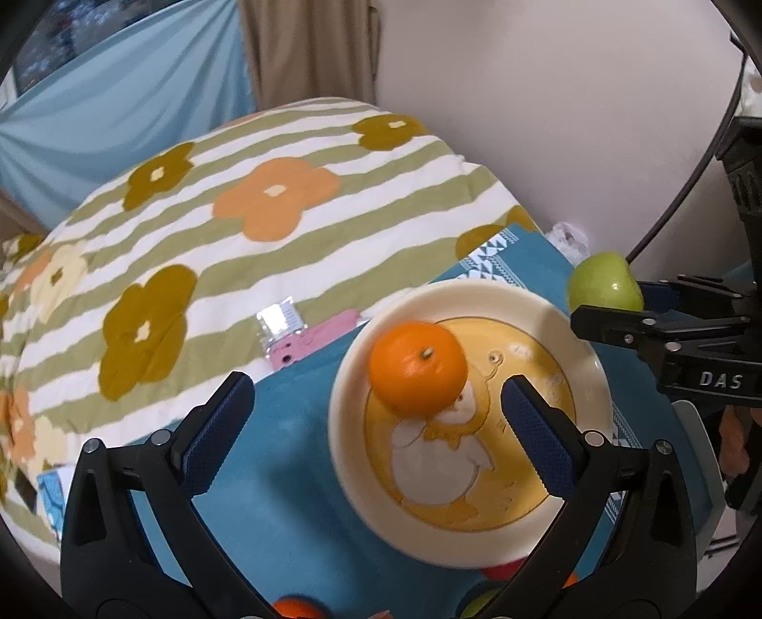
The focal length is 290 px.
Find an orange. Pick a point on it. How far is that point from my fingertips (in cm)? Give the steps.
Where the fingertips would meet: at (378, 367), depth ≈ 13.1 cm
Orange: at (416, 366), depth ≈ 15.2 cm
Ahead = object depth − fingertip depth = 15.2 − 13.1 = 2.1 cm
Right of the fingertips ≈ 2.1 cm
Down from the fingertips ≈ 0.5 cm
Distance = √(ahead² + right² + down²) = √(2.1² + 2.1² + 0.5²) = 3.0 cm
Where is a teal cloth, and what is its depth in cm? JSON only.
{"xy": [276, 508], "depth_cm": 14.6}
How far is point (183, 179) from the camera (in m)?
0.634
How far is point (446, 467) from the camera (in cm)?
16.2
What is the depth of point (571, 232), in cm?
65.7
